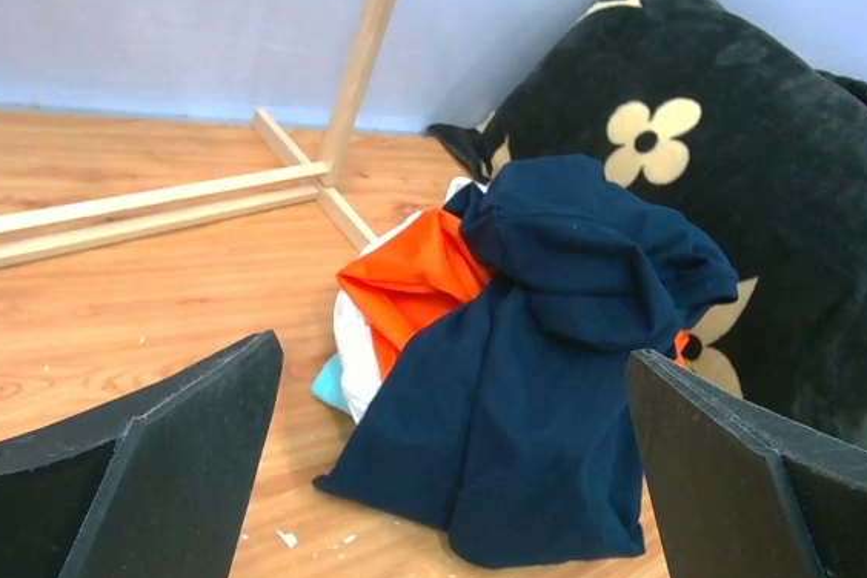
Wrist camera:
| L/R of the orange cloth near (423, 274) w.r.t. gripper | Left. |
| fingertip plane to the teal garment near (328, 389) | 151 mm. |
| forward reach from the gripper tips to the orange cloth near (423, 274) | 192 mm. |
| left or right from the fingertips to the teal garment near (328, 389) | Left. |
